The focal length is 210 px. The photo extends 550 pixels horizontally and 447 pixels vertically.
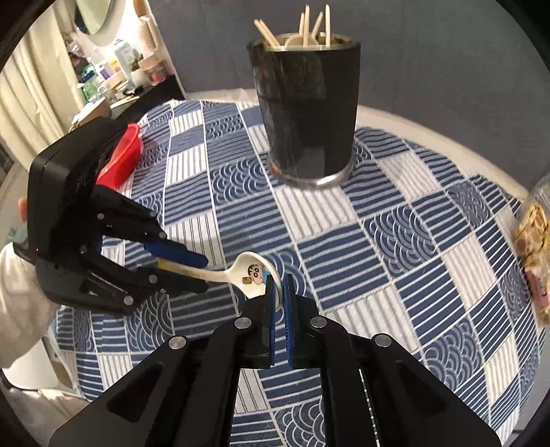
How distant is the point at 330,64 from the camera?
0.122 metres

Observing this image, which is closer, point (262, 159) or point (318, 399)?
point (318, 399)

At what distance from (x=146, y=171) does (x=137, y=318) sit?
253 millimetres

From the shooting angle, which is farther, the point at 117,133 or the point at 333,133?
the point at 333,133

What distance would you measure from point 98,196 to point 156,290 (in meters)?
0.104

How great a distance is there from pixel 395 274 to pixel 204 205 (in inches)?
9.11

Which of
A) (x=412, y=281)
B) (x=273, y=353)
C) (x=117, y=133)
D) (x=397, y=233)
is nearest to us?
(x=273, y=353)

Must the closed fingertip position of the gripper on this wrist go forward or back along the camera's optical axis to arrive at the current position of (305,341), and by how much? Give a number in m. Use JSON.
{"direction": "back", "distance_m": 0.056}

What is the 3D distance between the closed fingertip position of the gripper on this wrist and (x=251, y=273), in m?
0.020

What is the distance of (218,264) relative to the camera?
212 millimetres

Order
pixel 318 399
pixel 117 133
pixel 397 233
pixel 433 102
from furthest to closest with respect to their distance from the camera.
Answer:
pixel 433 102 → pixel 397 233 → pixel 318 399 → pixel 117 133

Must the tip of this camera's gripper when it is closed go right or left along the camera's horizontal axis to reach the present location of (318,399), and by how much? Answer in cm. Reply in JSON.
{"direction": "right", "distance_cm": 3.7}

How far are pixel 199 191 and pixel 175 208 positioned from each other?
0.130 feet

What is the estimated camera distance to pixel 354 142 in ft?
0.905

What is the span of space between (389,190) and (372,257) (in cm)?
9.4

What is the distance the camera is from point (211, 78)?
425 mm

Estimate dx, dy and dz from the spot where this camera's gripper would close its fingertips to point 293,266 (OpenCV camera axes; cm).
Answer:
(1.7, 0.0, 7.1)

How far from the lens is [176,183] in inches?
11.25

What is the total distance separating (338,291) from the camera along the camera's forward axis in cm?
18.1

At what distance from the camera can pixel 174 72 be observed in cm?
44.6

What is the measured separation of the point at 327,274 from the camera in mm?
190

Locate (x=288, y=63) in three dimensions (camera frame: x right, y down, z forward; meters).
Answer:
(0.011, -0.126, 0.125)

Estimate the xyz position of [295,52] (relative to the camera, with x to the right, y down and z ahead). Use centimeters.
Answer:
(1.6, -13.0, 11.5)

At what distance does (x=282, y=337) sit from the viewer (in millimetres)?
168

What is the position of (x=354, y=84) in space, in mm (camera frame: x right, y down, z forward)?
(72, -129, 147)

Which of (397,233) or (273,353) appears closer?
(273,353)

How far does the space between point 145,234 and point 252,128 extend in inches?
9.72
